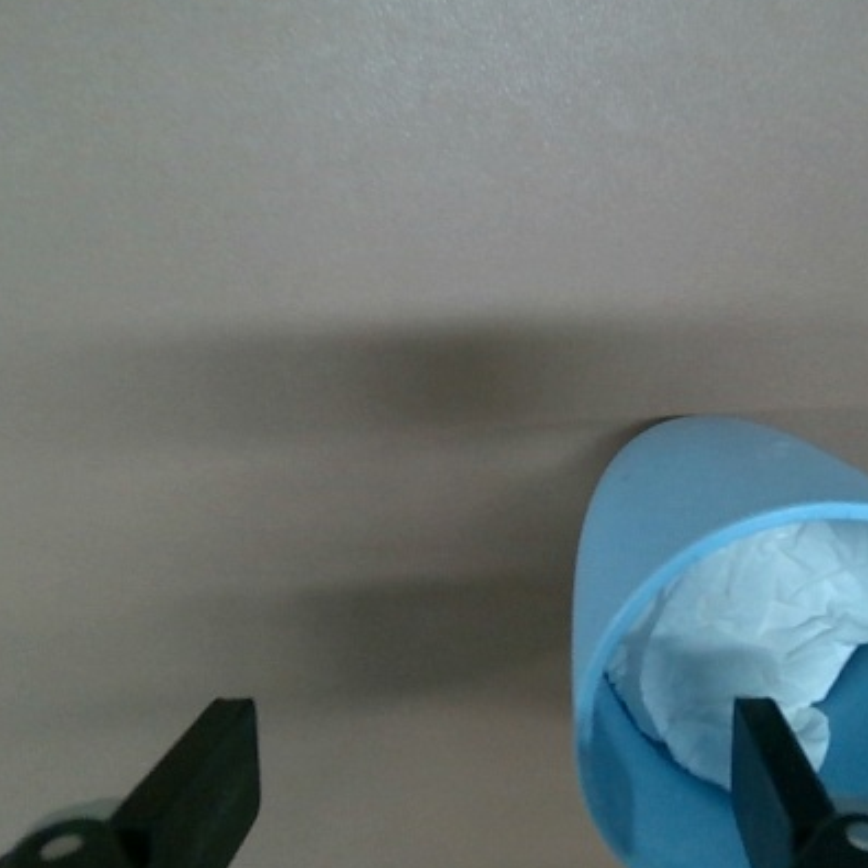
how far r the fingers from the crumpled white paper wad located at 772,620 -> 6.3 cm
